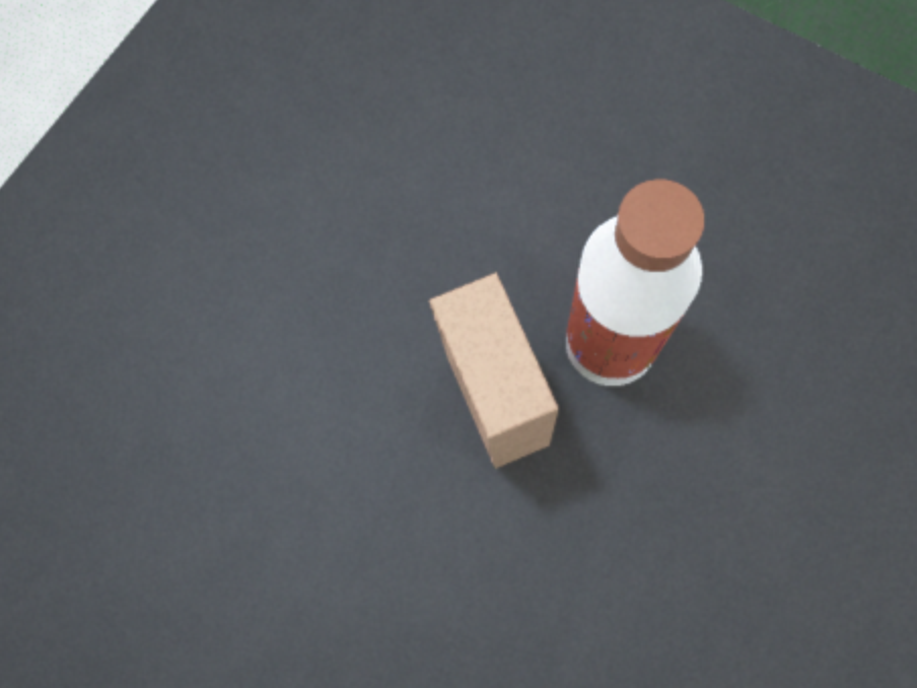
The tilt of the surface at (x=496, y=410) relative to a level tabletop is 0 degrees.
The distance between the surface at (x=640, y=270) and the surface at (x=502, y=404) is 0.08 m.
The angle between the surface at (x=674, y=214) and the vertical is 90 degrees.
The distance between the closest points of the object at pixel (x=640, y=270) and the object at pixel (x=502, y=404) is 0.03 m.
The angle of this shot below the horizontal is 72 degrees.
